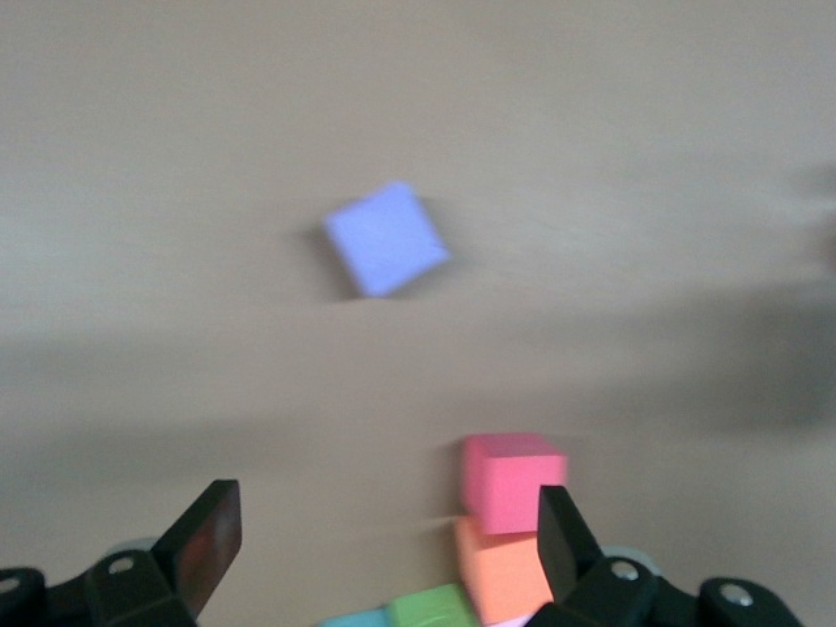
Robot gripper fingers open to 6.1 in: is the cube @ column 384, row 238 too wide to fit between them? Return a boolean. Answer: false
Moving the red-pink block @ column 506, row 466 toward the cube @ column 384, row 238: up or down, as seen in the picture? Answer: up
